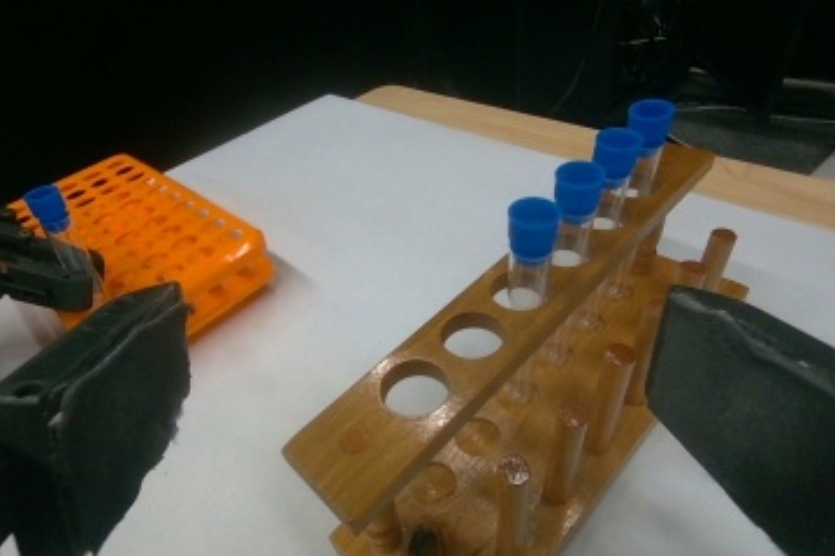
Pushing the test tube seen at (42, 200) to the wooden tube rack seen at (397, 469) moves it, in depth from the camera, closer
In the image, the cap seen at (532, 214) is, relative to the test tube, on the right.
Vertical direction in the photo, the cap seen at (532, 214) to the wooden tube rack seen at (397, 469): down.
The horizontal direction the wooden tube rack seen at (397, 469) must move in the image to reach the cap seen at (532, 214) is right.
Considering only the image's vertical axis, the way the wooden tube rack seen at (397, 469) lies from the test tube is down.
